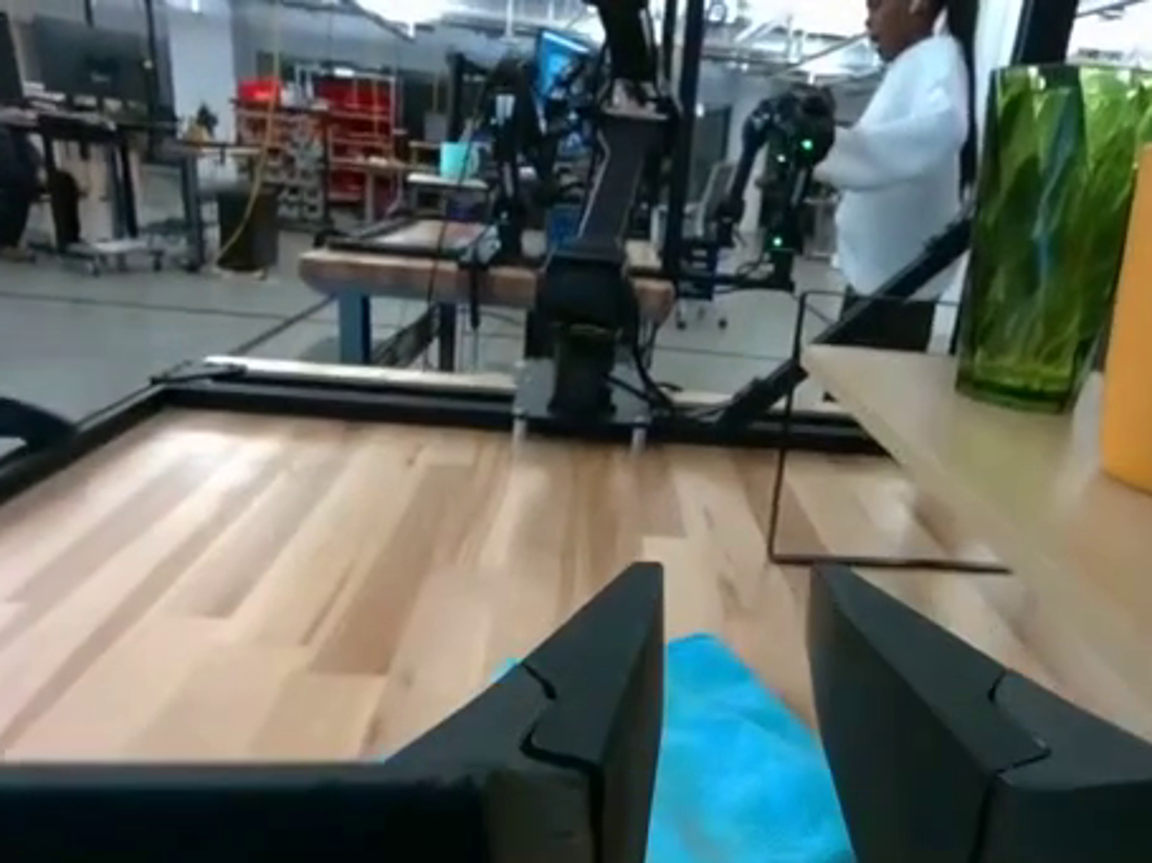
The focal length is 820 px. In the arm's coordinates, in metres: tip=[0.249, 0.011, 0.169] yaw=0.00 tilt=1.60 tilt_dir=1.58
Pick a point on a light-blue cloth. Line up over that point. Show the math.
Light-blue cloth: at (750, 851)
Where the gripper would land: below the image
Gap right in the image ~ 0.033 m
Gap up in the image ~ 0.139 m
Image right, in the arm's axes = (cos(yaw), sin(yaw)) = (cos(0.00), sin(0.00)) = (1.000, 0.000)
Image up, in the arm's axes = (-sin(yaw), cos(yaw)) = (0.000, 1.000)
Move = gap right * image right + gap up * image up = 0.033 * (1.000, 0.000) + 0.139 * (0.000, 1.000) = (0.033, 0.139) m
New position = tip + move = (0.249, 0.011) + (0.033, 0.139) = (0.282, 0.150) m
Length of the move = sqrt(0.033**2 + 0.139**2) = 0.143 m
Already lined up (within 0.02 m)? 0.143 >= 0.02, so no
